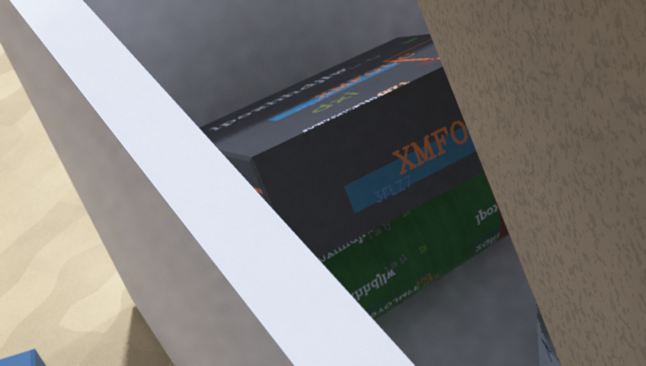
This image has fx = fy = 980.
the surface at (383, 295) or the surface at (226, 150) in front	surface at (226, 150)
the surface at (577, 350) or the surface at (392, 67) in front	surface at (577, 350)
the surface at (497, 210) or the surface at (388, 113) in front	surface at (388, 113)
estimated depth of the surface at (484, 298) (cm)	33.0
